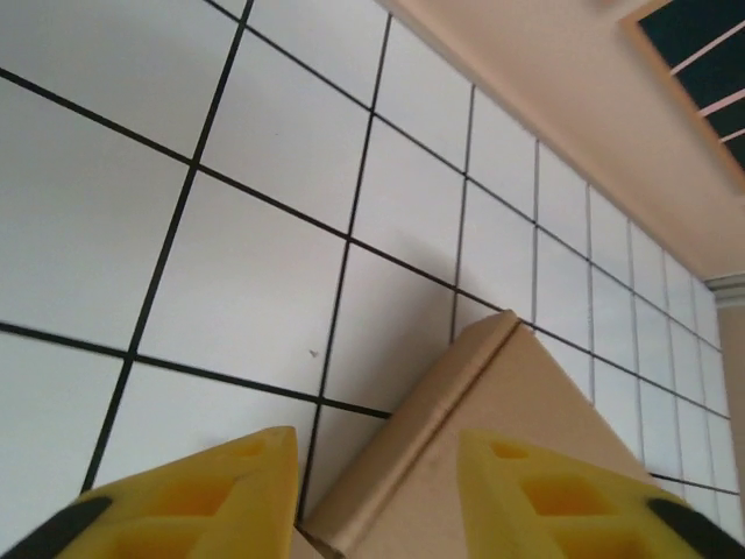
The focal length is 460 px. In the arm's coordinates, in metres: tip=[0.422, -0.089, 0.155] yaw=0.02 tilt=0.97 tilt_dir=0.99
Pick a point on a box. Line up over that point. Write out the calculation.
Box: at (391, 507)
Spot straight below the gripper: (163, 432)
Gap right in the image ~ 0.090 m
Gap up in the image ~ -0.033 m
Image right, in the arm's axes = (cos(yaw), sin(yaw)) = (cos(0.02), sin(0.02)) = (1.000, 0.020)
Image up, in the arm's axes = (-sin(yaw), cos(yaw)) = (-0.020, 1.000)
Move = gap right * image right + gap up * image up = 0.090 * (1.000, 0.020) + (-0.033) * (-0.020, 1.000) = (0.091, -0.031) m
Target = tip + move = (0.422, -0.089) + (0.091, -0.031) = (0.513, -0.120) m
Length of the move = sqrt(0.091**2 + (-0.031)**2) = 0.096 m
Lined up before moving (within 0.02 m)? 0.096 >= 0.02, so no
